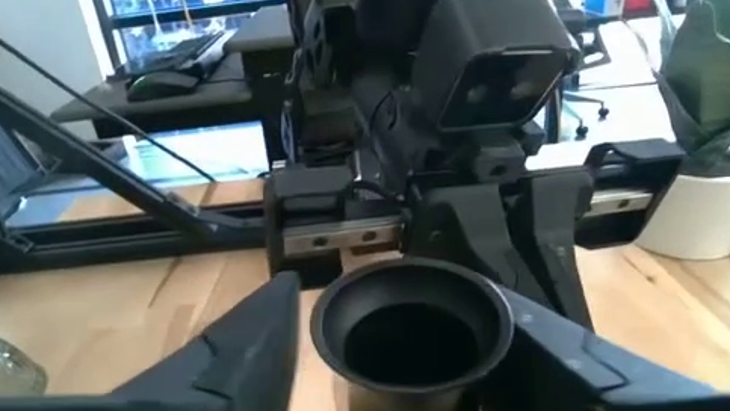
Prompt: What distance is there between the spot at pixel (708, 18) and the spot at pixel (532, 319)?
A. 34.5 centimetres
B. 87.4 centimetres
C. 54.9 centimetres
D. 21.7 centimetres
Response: A

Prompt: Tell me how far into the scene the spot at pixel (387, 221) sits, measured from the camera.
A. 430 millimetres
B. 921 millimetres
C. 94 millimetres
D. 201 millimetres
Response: D

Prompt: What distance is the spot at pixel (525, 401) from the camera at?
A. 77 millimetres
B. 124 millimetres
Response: A

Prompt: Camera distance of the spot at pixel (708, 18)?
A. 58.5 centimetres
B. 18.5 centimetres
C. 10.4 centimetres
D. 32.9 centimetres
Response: D

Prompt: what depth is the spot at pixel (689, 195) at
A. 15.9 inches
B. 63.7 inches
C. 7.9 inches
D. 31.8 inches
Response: A

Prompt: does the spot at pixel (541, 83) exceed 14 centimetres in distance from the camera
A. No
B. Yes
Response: B

